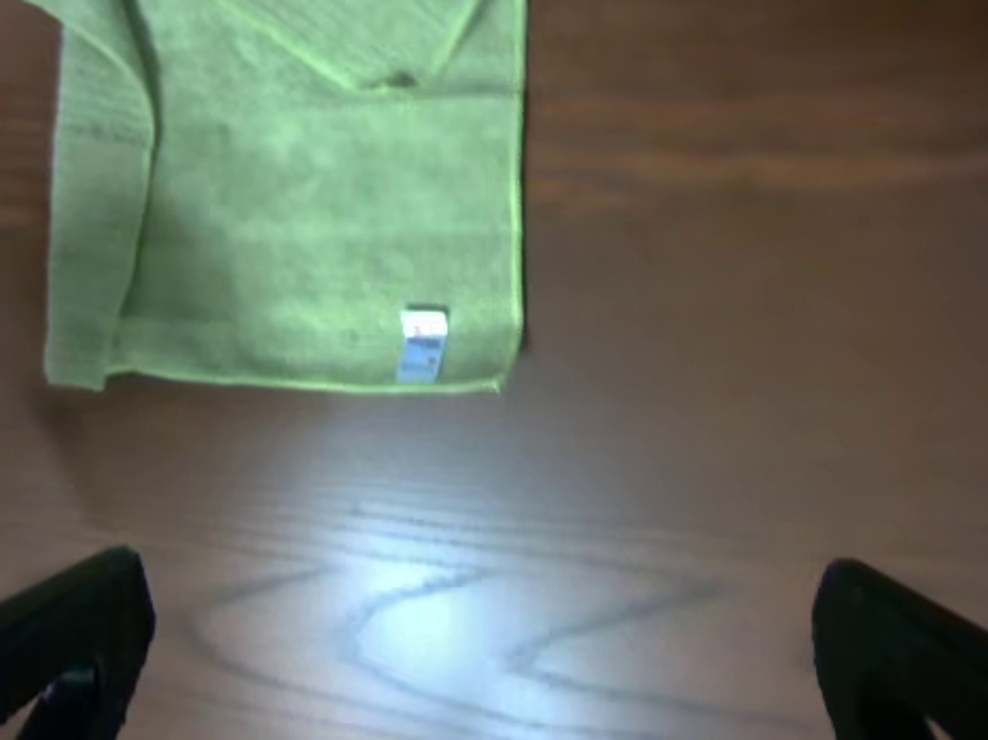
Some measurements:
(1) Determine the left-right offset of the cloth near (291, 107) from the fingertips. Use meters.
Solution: left 0.095 meters
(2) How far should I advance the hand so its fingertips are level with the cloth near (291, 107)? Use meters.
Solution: 0.294 meters
